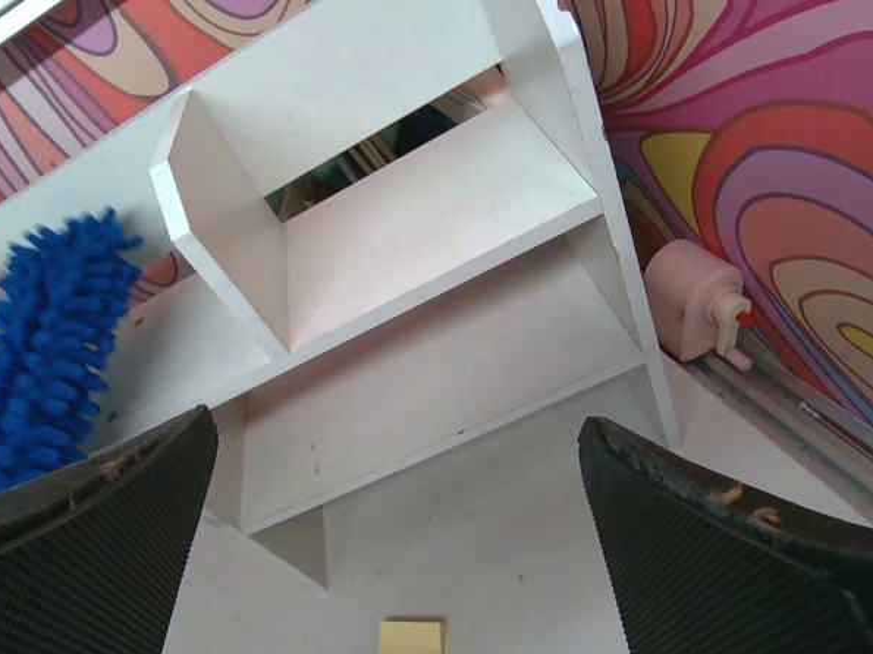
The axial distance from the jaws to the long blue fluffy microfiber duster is 72 mm.
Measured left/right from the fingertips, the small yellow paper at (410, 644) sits 6 mm to the right.
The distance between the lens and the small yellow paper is 438 mm.
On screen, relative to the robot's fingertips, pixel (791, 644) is lower.
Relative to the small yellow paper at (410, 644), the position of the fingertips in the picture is higher.
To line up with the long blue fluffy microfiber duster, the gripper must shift left.
